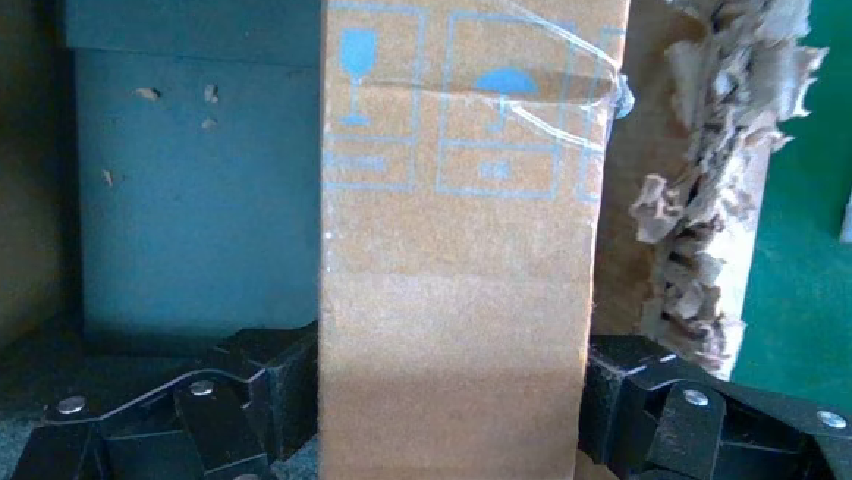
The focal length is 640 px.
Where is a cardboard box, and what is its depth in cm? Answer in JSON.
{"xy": [478, 6], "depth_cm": 10.7}
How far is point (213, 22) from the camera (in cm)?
33.3
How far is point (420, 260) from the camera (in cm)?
11.7
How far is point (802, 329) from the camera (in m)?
1.118
